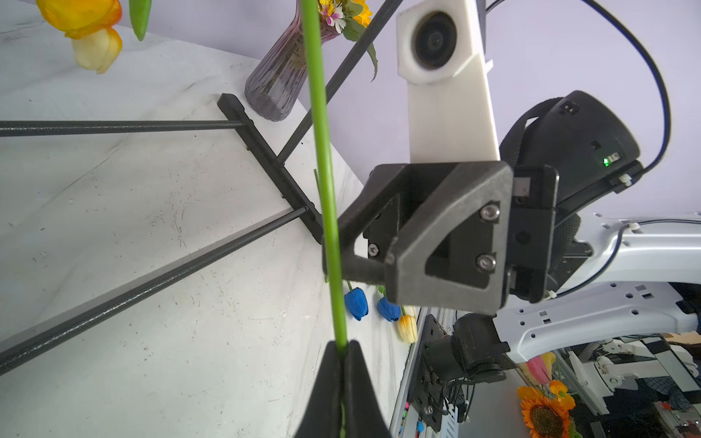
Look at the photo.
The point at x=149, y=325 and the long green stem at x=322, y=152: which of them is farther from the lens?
Probably the point at x=149, y=325.
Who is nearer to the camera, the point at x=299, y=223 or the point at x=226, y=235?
The closer one is the point at x=226, y=235.
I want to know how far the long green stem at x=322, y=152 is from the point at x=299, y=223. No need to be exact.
Roughly 37 centimetres in a straight line.
